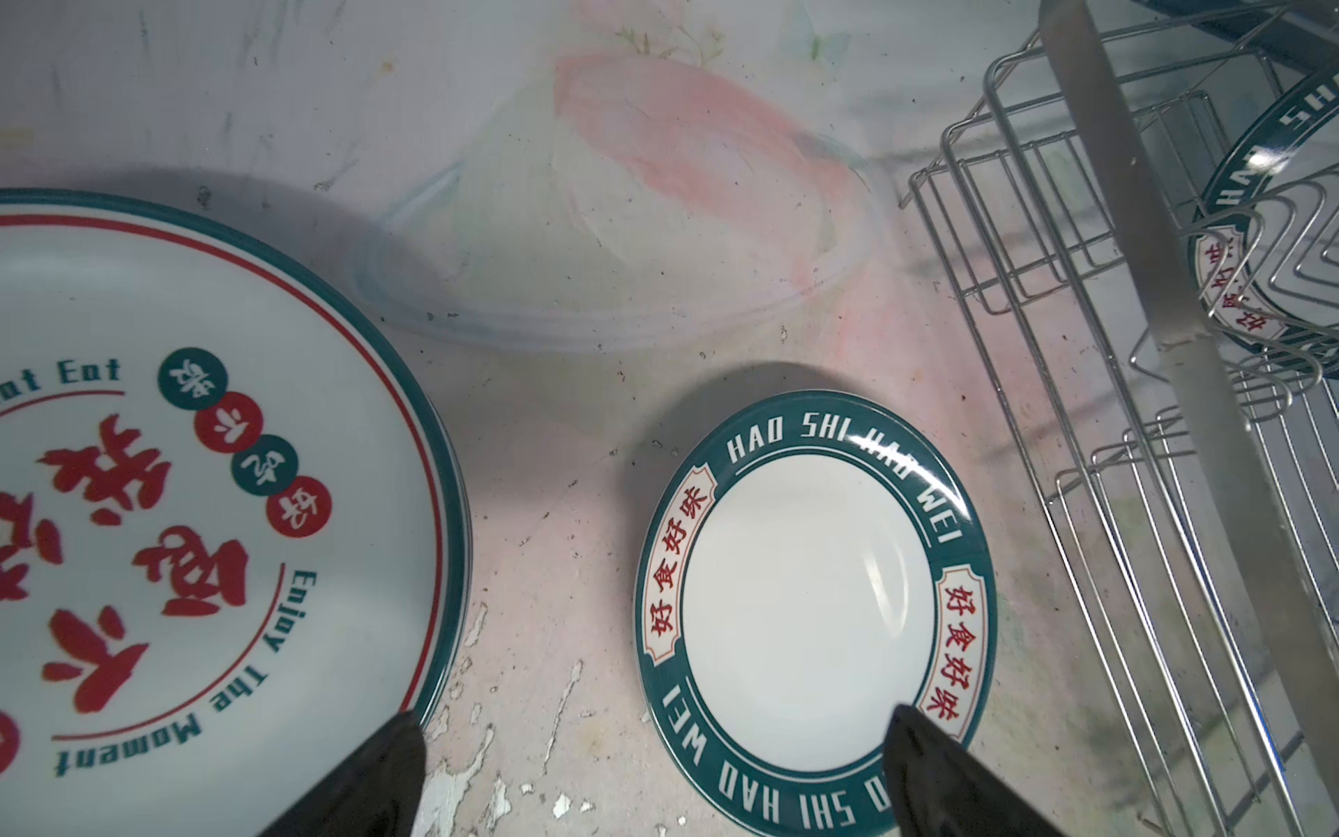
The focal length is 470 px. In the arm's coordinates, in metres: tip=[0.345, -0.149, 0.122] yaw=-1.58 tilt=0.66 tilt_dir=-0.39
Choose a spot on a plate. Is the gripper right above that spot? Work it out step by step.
Plate: at (816, 579)
Going straight down, the gripper lands at: (574, 624)
Offset right in the image: about 0.118 m
Offset up in the image: about 0.013 m
Image right, in the arm's axes = (cos(yaw), sin(yaw)) = (cos(-1.58), sin(-1.58)) = (-0.009, -1.000)
Image up, in the arm's axes = (-sin(yaw), cos(yaw)) = (1.000, -0.009)
Move = offset right * image right + offset up * image up = 0.118 * (-0.009, -1.000) + 0.013 * (1.000, -0.009) = (0.012, -0.118) m
New position = tip + move = (0.345, -0.149) + (0.012, -0.118) = (0.357, -0.267) m
Distance to move = sqrt(0.012^2 + (-0.118)^2) = 0.119 m
Lined up (within 0.02 m)? 0.119 >= 0.02, so no
